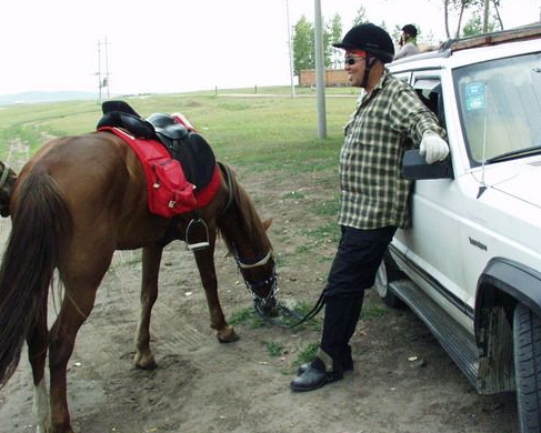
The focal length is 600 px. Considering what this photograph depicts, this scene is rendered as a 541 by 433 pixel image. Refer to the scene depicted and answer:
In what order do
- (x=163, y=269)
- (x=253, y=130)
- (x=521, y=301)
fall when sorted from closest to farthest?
(x=521, y=301)
(x=163, y=269)
(x=253, y=130)

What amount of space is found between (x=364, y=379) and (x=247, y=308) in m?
1.73

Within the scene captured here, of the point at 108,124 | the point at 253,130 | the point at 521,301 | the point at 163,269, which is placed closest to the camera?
the point at 521,301

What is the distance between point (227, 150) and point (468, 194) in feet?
44.3

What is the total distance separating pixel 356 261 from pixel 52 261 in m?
1.70

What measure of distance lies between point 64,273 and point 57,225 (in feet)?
0.96

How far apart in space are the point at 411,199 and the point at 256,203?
5.79m

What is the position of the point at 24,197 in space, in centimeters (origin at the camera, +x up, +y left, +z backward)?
(10, 129, -320)

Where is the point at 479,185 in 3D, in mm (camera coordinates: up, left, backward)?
(148, -1015, -2876)

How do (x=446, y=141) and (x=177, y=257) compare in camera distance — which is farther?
(x=177, y=257)

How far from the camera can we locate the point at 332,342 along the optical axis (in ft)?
12.4

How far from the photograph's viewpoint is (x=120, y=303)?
5.72 metres

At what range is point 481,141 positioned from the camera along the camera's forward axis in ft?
10.2

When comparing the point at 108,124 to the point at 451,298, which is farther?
the point at 108,124

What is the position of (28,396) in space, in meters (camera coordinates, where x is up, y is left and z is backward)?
(-1.19, 1.59, -4.05)

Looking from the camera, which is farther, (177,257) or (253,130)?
(253,130)

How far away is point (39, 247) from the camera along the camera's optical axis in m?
3.17

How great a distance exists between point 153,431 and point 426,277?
1857mm

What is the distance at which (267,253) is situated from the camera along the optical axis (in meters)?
4.90

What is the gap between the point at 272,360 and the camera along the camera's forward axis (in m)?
4.32

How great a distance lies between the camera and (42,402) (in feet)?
11.7

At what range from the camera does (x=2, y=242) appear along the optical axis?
8.51m

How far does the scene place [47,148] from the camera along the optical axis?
3.53 metres
